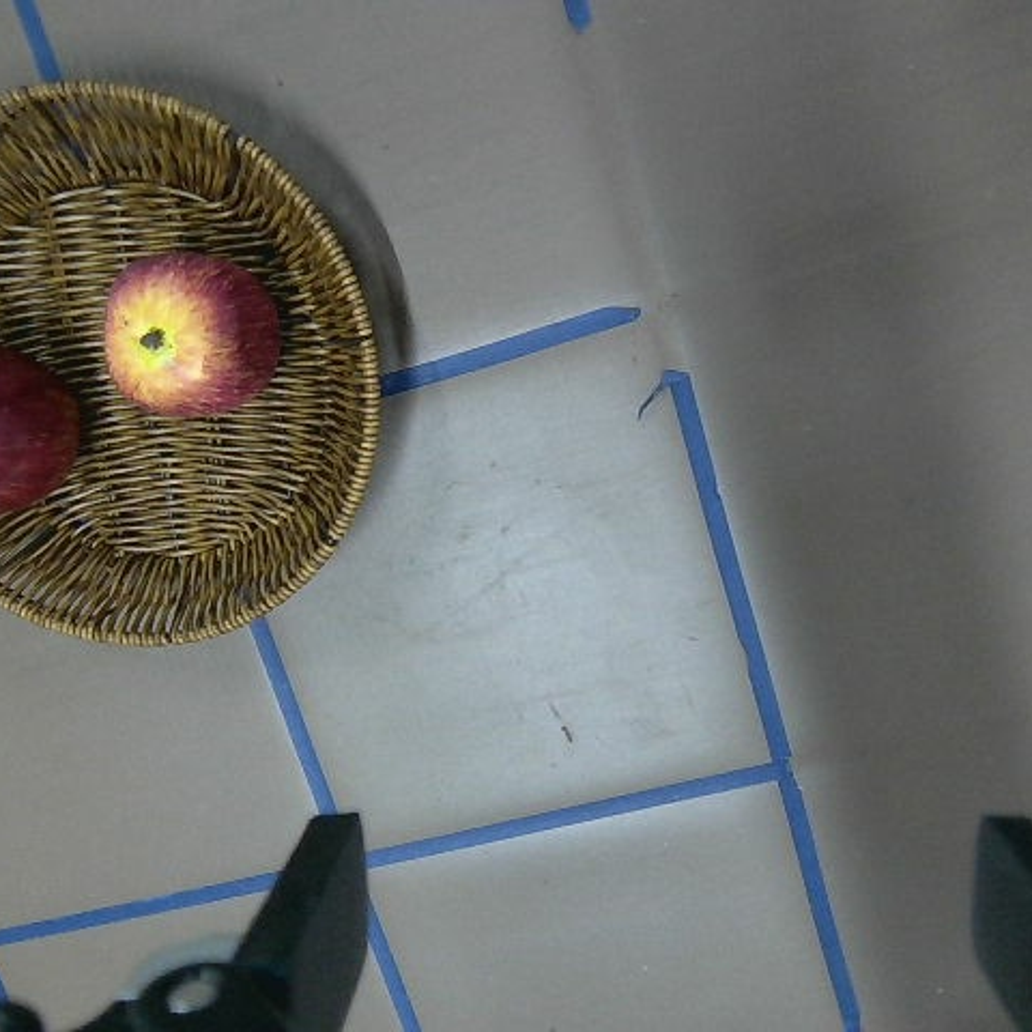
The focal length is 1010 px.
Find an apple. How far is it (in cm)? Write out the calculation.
Pixel: (190, 334)
Endpoints: (106, 334), (278, 334)
Span in pixels = 278 − 106 = 172 px
True span ≈ 6.9 cm
Depth = focal length × true span ÷ span in pixels = 1010 × 6.9 ÷ 172 = 40.5 cm
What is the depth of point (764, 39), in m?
0.418
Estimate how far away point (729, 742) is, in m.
0.498
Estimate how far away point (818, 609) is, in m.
0.476
